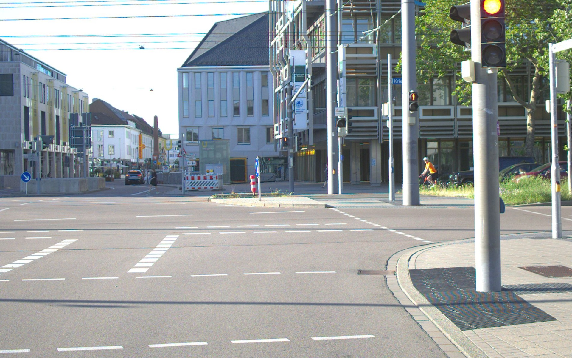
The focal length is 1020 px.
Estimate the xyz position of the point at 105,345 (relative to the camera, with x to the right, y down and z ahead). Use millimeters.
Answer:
(-1470, 1385, 8407)

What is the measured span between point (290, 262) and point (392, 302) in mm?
4065

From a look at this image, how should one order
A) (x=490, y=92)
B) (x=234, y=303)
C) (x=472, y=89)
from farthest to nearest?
(x=472, y=89) → (x=490, y=92) → (x=234, y=303)

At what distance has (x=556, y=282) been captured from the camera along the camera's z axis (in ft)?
40.4

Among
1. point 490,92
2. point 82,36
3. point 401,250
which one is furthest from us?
point 490,92

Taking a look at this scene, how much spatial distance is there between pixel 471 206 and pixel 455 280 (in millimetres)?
15993

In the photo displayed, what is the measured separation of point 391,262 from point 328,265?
38.6 inches

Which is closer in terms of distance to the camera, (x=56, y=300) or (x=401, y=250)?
(x=56, y=300)

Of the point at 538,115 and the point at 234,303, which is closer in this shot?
the point at 234,303

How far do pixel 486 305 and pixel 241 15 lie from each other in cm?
2781

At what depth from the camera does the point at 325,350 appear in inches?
321

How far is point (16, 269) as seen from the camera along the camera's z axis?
45.9 ft

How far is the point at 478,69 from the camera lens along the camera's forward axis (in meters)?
61.8

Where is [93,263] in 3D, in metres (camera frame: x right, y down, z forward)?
(-2.79, 1.28, 14.93)

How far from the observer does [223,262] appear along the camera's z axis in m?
14.9

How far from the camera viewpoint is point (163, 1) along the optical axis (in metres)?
34.1

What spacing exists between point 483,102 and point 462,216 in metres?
49.0

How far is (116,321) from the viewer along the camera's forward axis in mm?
9588

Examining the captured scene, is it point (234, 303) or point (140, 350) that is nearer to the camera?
point (140, 350)

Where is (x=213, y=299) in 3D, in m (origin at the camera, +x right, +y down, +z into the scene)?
(-0.77, 1.33, 11.06)

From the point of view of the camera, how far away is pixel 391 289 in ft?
39.5

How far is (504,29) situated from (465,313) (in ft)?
162

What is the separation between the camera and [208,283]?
12.6 meters
